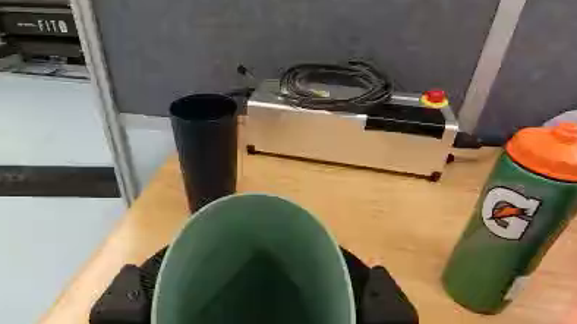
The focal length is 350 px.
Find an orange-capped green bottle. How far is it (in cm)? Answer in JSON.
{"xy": [546, 166], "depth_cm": 28.9}
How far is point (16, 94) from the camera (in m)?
2.682
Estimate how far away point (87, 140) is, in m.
2.117
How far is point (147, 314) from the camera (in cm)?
13.0
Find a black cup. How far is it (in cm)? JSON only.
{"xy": [199, 128], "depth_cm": 40.9}
